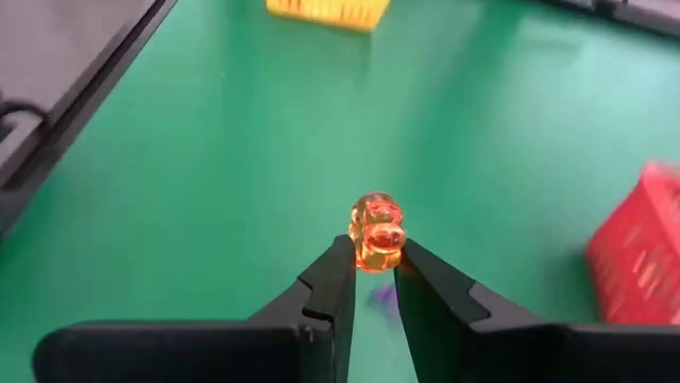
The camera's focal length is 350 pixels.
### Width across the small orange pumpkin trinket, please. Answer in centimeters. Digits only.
1.6

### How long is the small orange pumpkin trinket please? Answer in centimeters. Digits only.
2.5

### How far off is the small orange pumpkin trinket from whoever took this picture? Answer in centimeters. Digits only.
9.8

